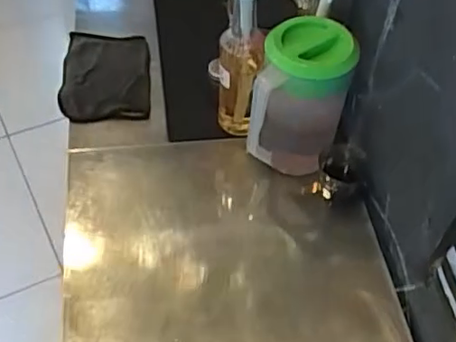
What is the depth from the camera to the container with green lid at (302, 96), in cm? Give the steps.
Edge pixels: (327, 17), (280, 173)
True size across the view ≈ 24.3 cm
Size in pixels = √((327 - 280)² + (173 - 17)²) = 163 px
Focal length ≈ 580 px
Depth = focal length · true size / size in pixels = 580 · 24.3 / 163 = 86.5 cm
